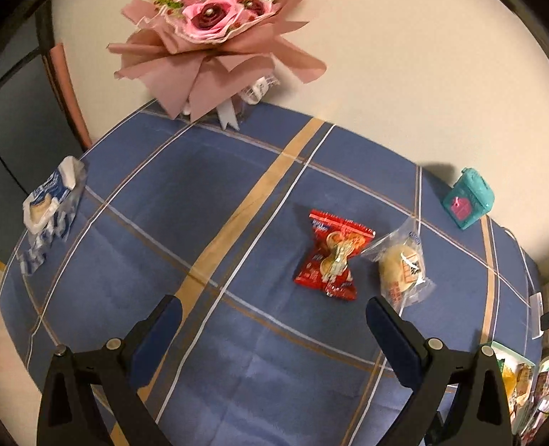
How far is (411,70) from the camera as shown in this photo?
0.833 ft

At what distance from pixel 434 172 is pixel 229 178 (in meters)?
0.41

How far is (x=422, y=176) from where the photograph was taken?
0.36 metres

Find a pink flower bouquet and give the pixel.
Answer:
[209,35]

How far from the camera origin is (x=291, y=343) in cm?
19.8

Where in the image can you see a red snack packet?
(332, 255)

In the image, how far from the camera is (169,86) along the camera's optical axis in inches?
9.16

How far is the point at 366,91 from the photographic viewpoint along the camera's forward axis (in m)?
0.33

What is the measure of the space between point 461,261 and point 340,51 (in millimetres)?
415

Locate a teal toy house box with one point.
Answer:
(468, 198)

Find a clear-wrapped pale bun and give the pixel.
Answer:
[402, 266]

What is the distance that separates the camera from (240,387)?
169mm

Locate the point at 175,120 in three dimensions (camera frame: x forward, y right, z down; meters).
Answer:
(0.387, -0.204, -0.215)

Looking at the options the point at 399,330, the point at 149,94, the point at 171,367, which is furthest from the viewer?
the point at 149,94

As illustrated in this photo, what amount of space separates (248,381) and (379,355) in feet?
0.47

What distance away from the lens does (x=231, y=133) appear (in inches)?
14.40

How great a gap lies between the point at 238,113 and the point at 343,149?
0.21 m

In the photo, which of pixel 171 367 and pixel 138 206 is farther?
pixel 138 206

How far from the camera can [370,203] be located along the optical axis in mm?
303

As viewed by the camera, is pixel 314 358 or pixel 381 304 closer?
pixel 381 304

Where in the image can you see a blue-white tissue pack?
(48, 210)

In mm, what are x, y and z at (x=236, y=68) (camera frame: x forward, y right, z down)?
(231, -48, -200)
